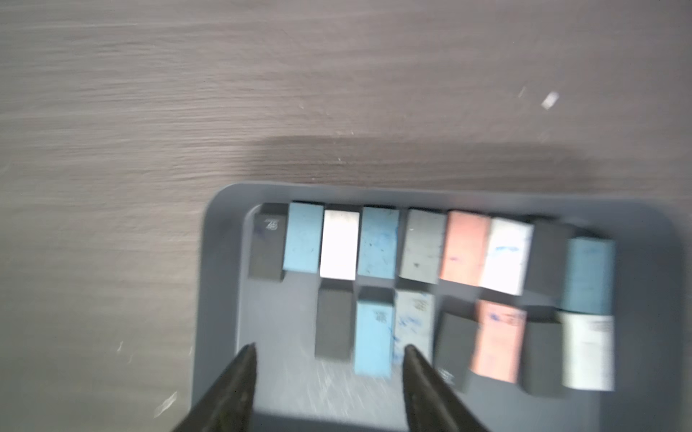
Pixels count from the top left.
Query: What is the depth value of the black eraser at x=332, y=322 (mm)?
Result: 170 millimeters.
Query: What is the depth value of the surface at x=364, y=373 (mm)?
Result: 163 millimeters.
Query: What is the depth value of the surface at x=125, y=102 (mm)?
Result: 195 millimeters.
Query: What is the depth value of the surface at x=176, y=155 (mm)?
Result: 191 millimeters.
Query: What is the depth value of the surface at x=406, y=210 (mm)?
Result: 169 millimeters.
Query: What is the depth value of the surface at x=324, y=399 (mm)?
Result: 176 millimeters.
